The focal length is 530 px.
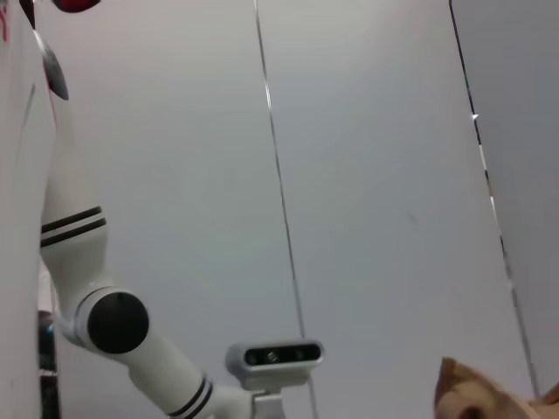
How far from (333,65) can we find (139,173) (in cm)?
42.9

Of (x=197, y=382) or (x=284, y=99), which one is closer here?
(x=197, y=382)

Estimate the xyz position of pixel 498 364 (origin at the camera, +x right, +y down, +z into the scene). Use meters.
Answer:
(0.407, 0.295, 1.023)

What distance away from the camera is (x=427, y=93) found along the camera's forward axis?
1.07m

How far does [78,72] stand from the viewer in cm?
96.6

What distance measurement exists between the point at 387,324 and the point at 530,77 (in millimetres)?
504

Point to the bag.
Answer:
[476, 394]

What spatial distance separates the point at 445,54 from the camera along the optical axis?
108.6 cm

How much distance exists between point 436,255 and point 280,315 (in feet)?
1.07

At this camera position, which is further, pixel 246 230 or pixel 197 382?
pixel 246 230

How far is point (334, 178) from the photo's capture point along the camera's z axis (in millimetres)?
1014

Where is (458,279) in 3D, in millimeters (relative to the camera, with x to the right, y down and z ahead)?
(336, 134, 1029)

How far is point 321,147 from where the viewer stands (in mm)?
1019

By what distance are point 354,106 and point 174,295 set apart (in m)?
0.50

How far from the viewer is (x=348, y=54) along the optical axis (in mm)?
1056

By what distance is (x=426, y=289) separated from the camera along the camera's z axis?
1.02 meters

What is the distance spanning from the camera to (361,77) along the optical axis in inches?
41.44

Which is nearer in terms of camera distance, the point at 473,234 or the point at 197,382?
the point at 197,382
